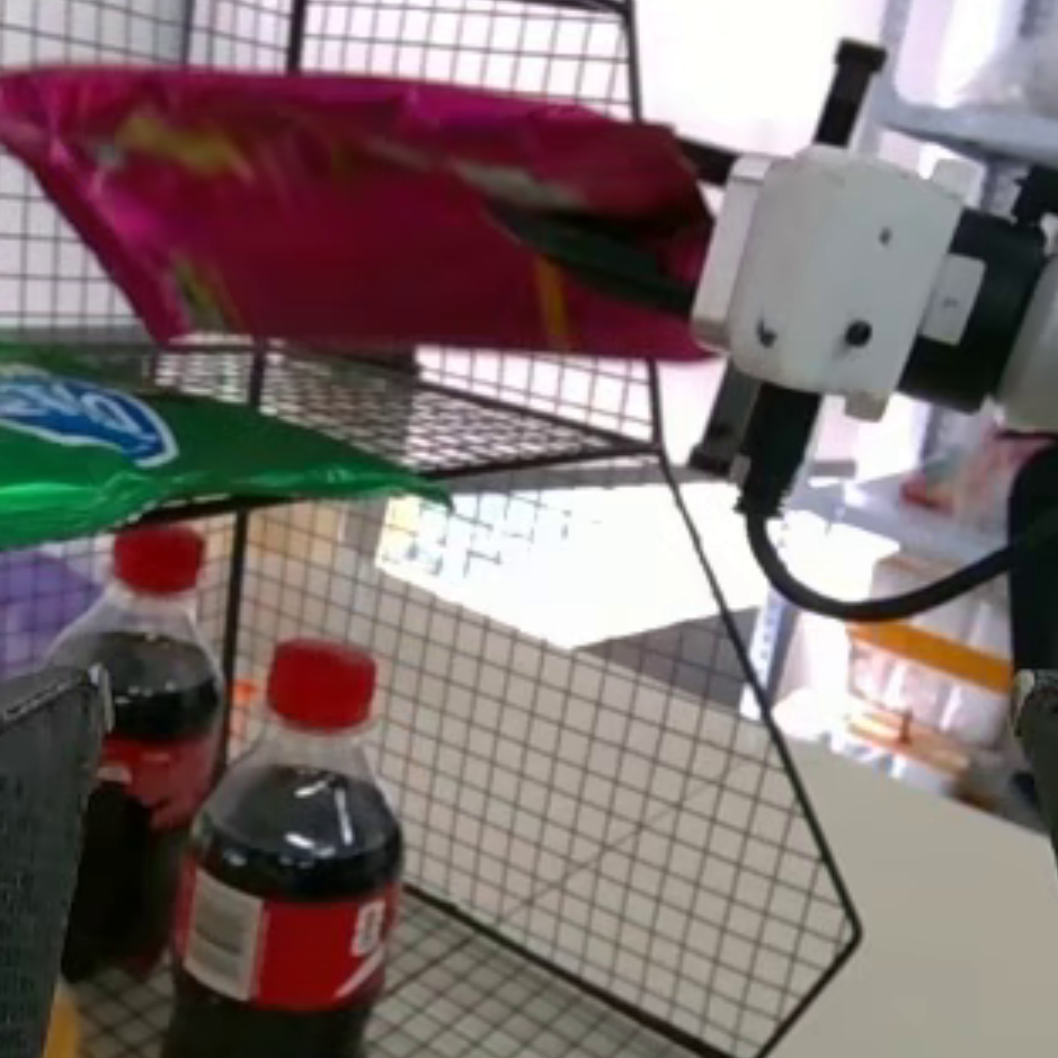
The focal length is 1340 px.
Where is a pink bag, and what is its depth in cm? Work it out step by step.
Pixel: (278, 207)
Endpoints: (298, 344), (309, 74)
Size in the image = √((309 - 298)² + (344 - 74)²) = 270 px
Actual size ≈ 7.0 cm
Distance from the camera = focal length × actual size / size in the image = 1340 × 7.0 / 270 = 34.7 cm
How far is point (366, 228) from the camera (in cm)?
33.0
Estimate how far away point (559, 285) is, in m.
0.34
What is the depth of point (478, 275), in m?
0.34
